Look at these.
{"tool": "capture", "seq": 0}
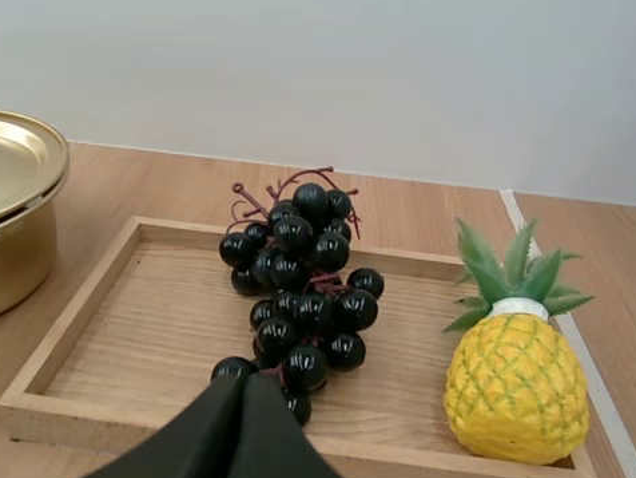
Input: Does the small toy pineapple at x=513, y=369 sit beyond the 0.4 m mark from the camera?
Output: no
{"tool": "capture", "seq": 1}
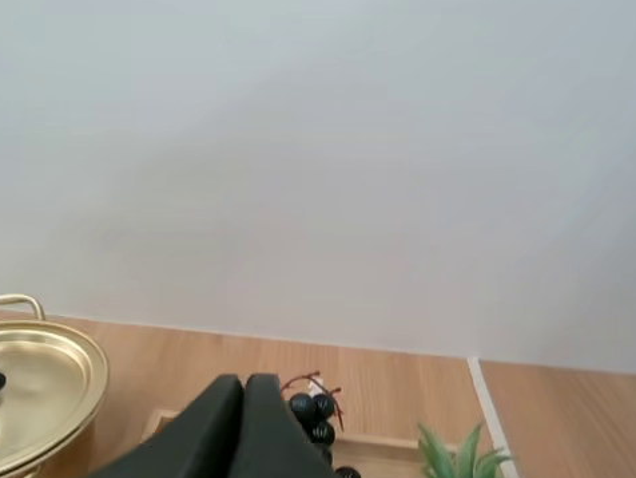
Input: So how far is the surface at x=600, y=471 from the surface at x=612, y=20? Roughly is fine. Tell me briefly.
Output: It's about 0.36 m.
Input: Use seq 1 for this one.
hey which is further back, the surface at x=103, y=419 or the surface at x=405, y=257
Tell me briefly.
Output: It's the surface at x=405, y=257.
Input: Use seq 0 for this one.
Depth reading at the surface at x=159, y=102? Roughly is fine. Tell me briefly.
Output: It's about 0.46 m away.
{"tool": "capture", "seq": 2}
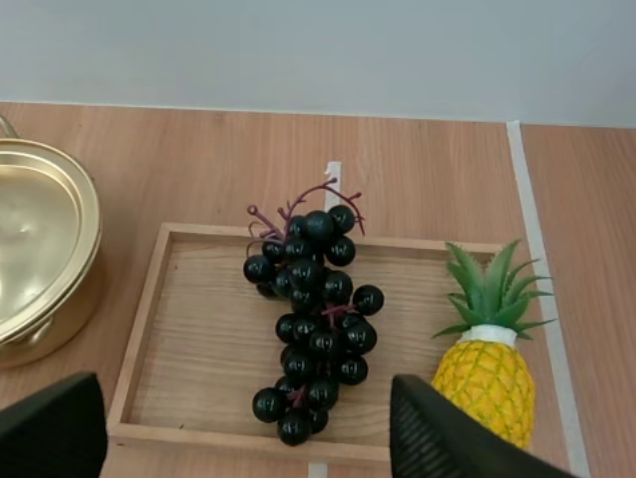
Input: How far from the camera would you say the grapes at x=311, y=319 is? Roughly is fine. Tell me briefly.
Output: I'd say 0.33 m.
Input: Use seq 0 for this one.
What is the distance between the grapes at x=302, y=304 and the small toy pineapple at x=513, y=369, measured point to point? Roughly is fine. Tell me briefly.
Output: Looks like 0.10 m.
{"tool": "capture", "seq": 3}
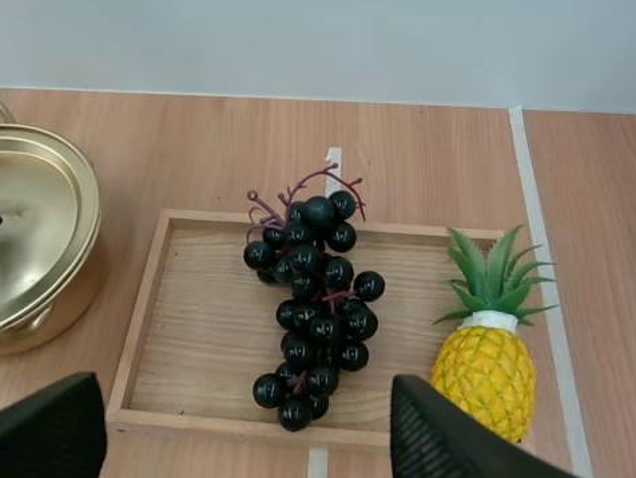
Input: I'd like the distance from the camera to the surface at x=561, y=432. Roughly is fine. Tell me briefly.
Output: Roughly 0.33 m.
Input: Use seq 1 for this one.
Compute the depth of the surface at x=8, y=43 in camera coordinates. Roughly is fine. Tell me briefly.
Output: Approximately 0.45 m.
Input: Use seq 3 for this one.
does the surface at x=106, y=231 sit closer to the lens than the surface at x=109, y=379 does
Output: no
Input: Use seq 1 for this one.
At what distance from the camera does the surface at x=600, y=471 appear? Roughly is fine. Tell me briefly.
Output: About 0.43 m from the camera.
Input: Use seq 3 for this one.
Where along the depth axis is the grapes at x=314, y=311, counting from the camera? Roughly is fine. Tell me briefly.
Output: It's about 0.33 m away.
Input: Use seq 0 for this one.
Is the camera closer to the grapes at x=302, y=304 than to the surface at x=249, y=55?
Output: yes
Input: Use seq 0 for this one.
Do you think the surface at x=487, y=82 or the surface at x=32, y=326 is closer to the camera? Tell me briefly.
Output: The surface at x=32, y=326 is nearer.
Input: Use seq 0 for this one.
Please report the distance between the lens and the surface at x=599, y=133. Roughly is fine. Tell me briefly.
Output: Estimated at 0.45 m.
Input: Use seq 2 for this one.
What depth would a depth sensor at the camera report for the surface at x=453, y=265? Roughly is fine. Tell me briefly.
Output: The camera is 0.33 m from the surface at x=453, y=265.
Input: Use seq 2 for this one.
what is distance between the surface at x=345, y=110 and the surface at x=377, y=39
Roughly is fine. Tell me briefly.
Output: Estimated: 0.08 m.
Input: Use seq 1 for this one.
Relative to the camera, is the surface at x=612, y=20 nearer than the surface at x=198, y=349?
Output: yes
